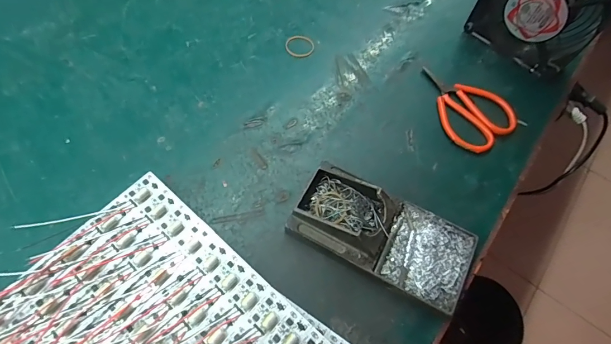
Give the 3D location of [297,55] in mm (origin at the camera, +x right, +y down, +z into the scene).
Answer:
(-9, -139, 421)

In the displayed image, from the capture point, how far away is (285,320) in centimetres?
28.1

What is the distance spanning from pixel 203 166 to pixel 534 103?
380 millimetres

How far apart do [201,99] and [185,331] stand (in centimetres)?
23.7

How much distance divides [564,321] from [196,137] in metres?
1.23

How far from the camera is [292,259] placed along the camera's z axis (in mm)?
321

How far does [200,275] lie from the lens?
0.960 ft

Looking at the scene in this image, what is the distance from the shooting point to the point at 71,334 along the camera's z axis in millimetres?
269

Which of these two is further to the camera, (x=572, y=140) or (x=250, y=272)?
(x=572, y=140)

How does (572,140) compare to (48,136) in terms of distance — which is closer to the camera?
(48,136)

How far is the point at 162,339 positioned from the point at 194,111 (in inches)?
8.88

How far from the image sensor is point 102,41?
426 millimetres

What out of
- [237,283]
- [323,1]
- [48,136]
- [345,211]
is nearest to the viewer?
[237,283]

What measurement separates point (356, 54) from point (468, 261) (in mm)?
262

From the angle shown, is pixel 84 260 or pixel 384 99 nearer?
pixel 84 260

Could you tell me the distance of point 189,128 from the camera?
0.38 metres

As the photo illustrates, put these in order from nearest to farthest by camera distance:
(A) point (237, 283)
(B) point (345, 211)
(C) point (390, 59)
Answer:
(A) point (237, 283), (B) point (345, 211), (C) point (390, 59)

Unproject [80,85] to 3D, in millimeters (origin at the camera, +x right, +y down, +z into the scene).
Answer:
(-253, -97, 396)

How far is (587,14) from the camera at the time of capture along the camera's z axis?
0.38m

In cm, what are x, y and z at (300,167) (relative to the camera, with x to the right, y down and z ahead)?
(-0.5, -0.4, 36.0)

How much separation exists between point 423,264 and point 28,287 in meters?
0.32

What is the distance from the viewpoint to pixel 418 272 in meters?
0.31

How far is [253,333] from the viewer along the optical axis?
27.5 centimetres
